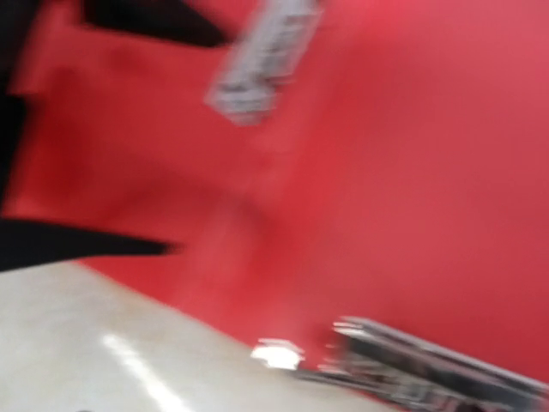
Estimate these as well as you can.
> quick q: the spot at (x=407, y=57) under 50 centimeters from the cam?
yes
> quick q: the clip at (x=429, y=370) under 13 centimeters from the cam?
no
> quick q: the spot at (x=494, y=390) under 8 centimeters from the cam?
no
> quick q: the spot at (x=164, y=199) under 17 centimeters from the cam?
no
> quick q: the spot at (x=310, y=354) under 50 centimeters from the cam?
yes
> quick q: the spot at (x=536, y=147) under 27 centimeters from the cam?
yes
